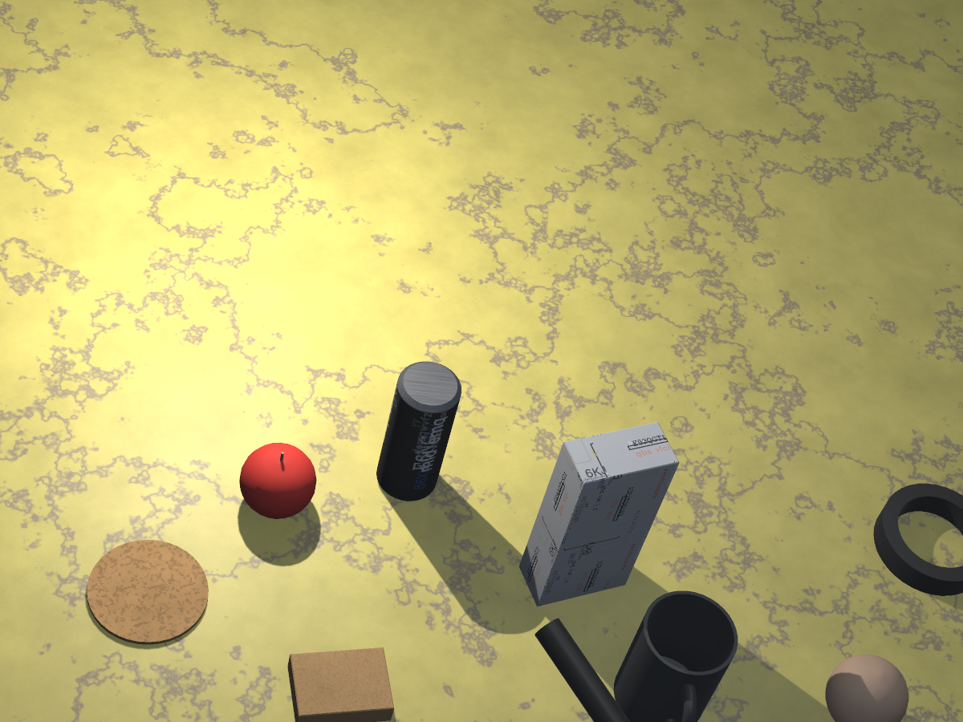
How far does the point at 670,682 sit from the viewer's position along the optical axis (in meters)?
1.437

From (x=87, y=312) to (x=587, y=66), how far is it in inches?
25.08

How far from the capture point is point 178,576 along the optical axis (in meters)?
1.508

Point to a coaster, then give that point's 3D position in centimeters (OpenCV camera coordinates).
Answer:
[147, 592], at (-26.8, 18.6, 149.3)

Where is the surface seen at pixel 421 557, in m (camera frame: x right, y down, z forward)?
(-0.050, 0.166, 1.566)

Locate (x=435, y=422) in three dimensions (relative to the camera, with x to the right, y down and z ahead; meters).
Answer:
(-0.037, 0.050, 1.511)

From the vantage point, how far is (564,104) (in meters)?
1.958

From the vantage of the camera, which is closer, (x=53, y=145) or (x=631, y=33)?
(x=53, y=145)

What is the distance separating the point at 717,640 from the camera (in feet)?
4.870

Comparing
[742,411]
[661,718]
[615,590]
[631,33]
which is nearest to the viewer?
[661,718]

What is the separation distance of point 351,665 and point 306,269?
0.436 meters

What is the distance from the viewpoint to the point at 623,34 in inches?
80.63

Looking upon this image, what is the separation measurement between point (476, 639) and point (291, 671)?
0.160 meters

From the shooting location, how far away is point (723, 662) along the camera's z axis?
1.471 m

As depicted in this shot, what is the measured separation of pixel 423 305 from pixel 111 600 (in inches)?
16.96

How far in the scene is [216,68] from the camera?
189.7 cm

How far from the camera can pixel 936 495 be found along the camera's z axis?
1680mm

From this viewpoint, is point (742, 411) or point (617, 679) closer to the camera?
point (617, 679)
